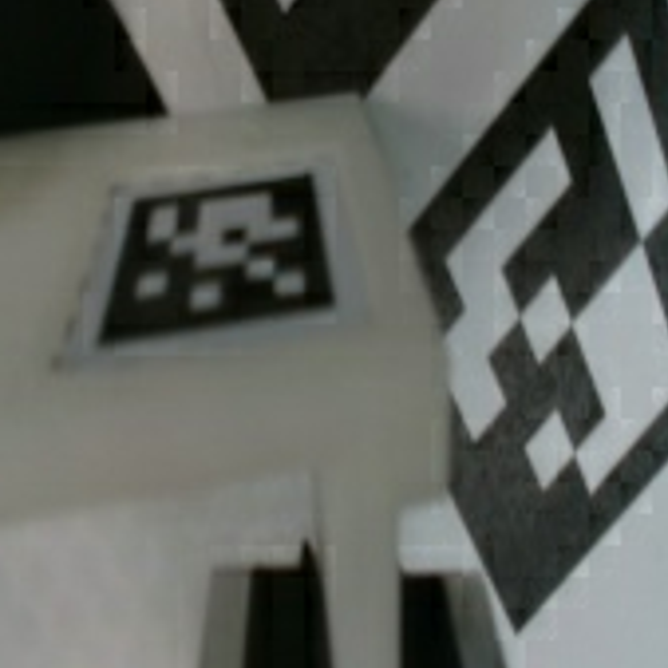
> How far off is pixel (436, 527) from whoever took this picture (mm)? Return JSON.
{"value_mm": 107}
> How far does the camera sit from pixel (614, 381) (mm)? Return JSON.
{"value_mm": 104}
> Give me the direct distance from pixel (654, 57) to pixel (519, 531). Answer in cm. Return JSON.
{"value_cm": 5}
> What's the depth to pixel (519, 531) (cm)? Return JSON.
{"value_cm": 11}
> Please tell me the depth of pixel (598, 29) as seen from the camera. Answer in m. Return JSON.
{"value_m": 0.09}
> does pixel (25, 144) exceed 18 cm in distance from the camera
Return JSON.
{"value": false}
